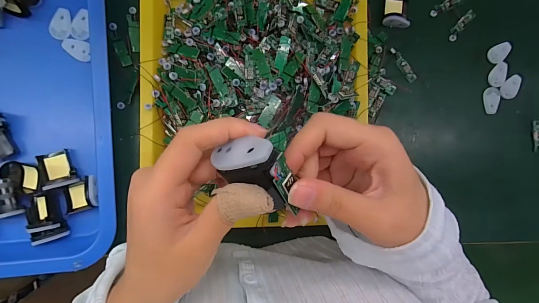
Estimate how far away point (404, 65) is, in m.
0.38
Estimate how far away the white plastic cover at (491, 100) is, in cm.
39.9
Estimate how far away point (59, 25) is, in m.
0.34
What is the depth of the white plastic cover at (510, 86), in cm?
39.7
